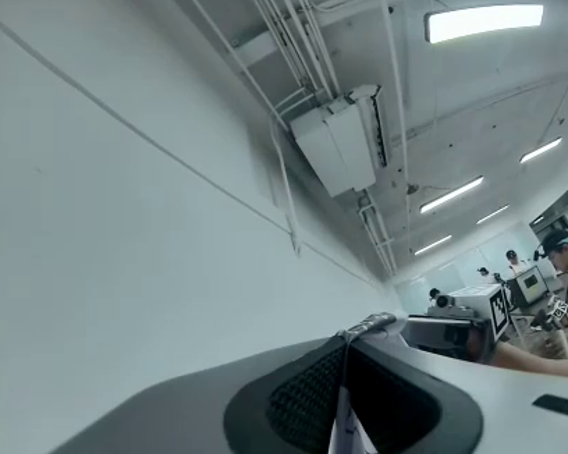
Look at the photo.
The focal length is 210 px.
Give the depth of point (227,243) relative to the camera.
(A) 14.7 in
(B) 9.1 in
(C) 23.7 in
(C)
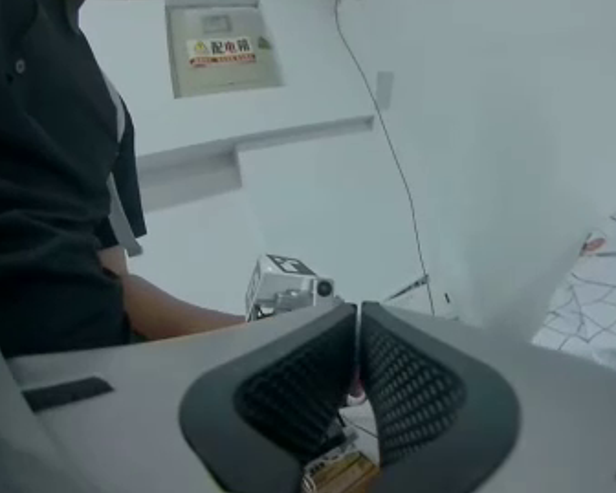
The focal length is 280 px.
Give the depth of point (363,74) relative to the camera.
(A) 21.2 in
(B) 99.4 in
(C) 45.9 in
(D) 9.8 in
(C)
